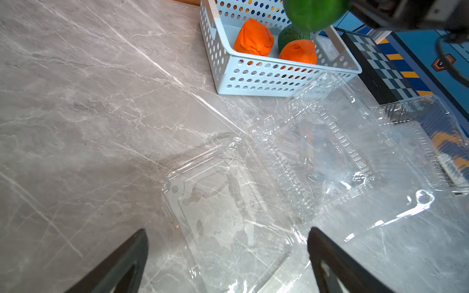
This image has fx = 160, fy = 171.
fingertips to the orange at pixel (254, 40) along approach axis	284 mm.
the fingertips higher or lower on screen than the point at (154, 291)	Higher.
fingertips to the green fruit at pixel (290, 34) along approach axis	359 mm.
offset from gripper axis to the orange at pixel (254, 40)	Right: 45 mm, up: 112 mm.
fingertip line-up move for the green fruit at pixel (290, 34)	Right: 132 mm, up: 128 mm.
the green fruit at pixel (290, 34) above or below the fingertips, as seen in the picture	Above.
